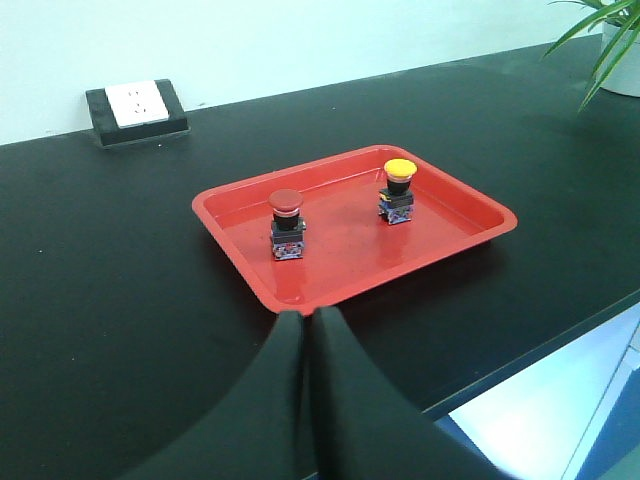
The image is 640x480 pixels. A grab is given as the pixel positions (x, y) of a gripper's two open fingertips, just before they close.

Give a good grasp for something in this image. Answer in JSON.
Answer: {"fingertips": [[376, 176], [420, 200]]}

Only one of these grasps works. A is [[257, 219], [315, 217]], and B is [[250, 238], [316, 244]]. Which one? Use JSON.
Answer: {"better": "A", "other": "misses"}

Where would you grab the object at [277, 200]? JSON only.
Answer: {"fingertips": [[254, 221], [318, 222]]}

